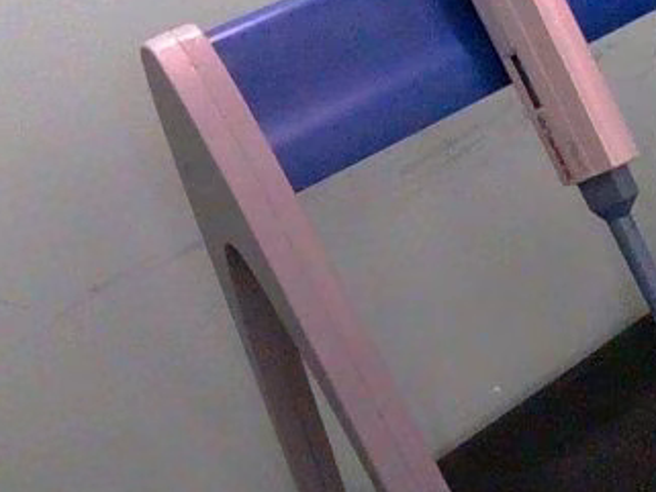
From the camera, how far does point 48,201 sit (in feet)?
1.181

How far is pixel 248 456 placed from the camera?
42.0 cm

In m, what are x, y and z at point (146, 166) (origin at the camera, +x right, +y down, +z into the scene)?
(-0.087, -0.038, 0.377)

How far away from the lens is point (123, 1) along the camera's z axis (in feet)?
1.175

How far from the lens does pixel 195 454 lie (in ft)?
1.340

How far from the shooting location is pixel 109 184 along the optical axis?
0.371 m

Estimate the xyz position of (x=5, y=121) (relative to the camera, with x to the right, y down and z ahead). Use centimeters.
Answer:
(-14.3, -5.5, 34.6)

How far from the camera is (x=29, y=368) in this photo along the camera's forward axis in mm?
368

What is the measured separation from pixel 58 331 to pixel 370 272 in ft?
0.530

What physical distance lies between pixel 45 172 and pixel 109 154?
3.0 cm

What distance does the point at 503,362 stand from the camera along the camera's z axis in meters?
0.470

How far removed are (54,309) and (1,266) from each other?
32 millimetres

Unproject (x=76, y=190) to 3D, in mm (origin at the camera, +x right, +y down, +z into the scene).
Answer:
(-117, -26, 365)

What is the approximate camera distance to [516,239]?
0.462m

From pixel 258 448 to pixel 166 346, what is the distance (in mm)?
76

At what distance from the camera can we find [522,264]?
1.531 ft
